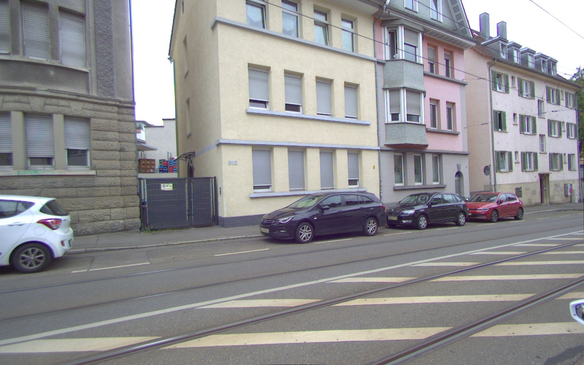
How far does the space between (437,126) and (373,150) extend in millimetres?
6116

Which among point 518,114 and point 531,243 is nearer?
point 531,243

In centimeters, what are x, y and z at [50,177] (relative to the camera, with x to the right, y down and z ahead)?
(-730, -20, 895)

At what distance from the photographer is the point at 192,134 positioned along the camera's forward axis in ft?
51.3

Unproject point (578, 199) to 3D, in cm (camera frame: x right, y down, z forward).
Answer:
(2650, 134, 2787)

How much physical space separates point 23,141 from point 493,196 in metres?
19.3

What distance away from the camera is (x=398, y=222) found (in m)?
11.9

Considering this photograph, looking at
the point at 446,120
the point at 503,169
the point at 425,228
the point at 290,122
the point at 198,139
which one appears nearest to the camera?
the point at 425,228

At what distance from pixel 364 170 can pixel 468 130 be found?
1275 centimetres

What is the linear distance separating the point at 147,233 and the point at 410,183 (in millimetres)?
13712

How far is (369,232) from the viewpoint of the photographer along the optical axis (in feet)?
33.6

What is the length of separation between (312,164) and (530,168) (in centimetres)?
2221

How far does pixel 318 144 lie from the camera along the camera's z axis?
1403 cm

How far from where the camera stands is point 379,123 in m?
16.2

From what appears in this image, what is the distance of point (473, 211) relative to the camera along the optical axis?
14741mm

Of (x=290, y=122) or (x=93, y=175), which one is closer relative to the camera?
(x=93, y=175)

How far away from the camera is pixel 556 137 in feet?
92.4

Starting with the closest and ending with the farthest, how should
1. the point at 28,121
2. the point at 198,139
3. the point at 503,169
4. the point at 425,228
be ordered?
1. the point at 28,121
2. the point at 425,228
3. the point at 198,139
4. the point at 503,169

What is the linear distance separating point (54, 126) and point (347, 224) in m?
9.43

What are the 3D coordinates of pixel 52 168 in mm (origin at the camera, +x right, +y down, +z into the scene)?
(-7240, -454, 8983)

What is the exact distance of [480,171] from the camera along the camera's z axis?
22414 millimetres

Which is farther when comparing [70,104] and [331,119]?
[331,119]

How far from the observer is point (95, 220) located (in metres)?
9.69
